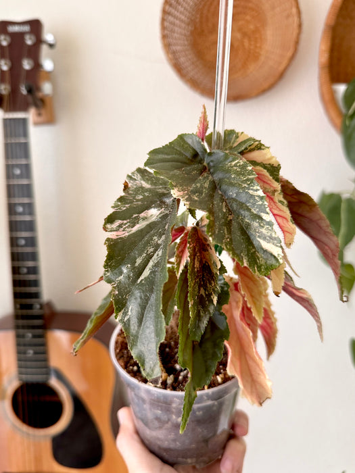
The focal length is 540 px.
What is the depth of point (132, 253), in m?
0.380
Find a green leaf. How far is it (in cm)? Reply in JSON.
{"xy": [140, 263], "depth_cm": 37.7}
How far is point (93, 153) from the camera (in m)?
0.866
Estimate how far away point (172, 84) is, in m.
0.821
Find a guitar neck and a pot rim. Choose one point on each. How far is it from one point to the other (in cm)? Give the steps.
Guitar neck: at (25, 253), depth ≈ 83.4 cm
Pot rim: at (151, 386), depth ≈ 46.2 cm
Difference in the image plane ≈ 23.8 cm
Depth difference = 83.4 − 46.2 = 37.2 cm
Straight-line distance = √(difference in the image plane² + depth difference²) = √(23.8² + 37.2²) = 44.2 cm
